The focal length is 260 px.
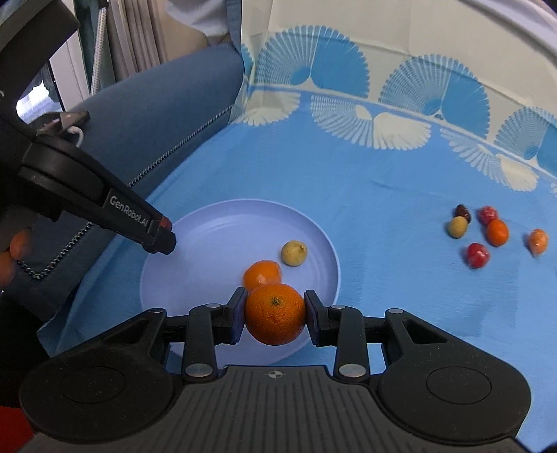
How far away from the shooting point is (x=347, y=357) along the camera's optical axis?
0.209ft

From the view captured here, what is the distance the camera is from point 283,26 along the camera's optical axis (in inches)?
17.96

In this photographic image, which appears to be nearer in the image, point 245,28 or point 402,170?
point 402,170

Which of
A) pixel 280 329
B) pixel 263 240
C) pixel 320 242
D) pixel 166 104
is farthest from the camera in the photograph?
pixel 166 104

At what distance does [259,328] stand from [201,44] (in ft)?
3.30

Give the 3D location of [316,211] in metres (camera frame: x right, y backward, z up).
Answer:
(0.051, -0.337, 0.030)

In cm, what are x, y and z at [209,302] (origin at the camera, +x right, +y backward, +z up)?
(-6.8, -24.7, -6.8)

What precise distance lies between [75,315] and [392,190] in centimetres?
45.4

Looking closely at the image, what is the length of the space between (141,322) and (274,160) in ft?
1.24

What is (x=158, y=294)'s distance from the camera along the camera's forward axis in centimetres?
24.5

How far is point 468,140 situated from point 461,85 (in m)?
0.13

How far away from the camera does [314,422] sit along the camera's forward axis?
0.134ft

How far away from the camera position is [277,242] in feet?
0.96

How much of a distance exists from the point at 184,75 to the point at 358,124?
364 mm

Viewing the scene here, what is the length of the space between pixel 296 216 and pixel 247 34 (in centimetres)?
52.2

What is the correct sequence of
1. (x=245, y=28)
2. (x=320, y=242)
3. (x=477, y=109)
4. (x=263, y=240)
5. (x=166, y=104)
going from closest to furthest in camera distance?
1. (x=320, y=242)
2. (x=263, y=240)
3. (x=166, y=104)
4. (x=477, y=109)
5. (x=245, y=28)

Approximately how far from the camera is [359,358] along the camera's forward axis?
63 mm

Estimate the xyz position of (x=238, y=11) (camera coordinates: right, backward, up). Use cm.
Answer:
(-9.9, -47.2, 56.0)

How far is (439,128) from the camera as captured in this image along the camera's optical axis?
0.47 meters

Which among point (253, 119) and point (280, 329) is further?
point (253, 119)

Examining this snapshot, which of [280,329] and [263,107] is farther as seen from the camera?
[263,107]

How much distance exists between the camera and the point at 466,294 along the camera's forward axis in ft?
0.76

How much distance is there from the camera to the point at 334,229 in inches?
12.35
